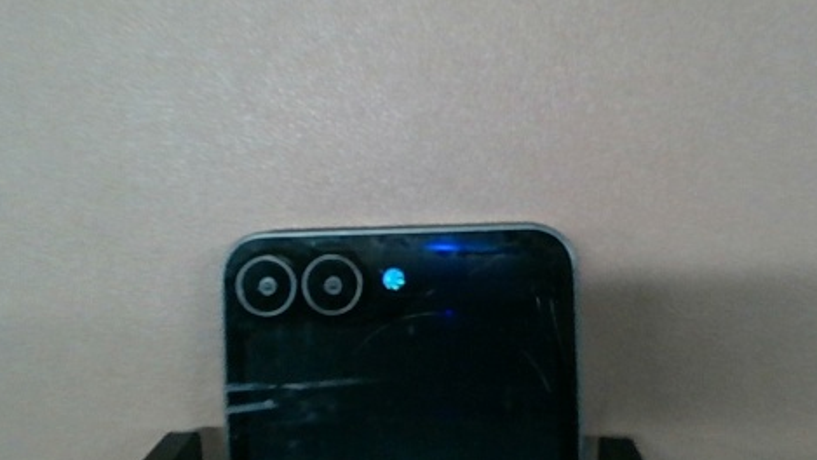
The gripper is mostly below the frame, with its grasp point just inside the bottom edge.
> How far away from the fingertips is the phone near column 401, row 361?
roughly 0.042 m
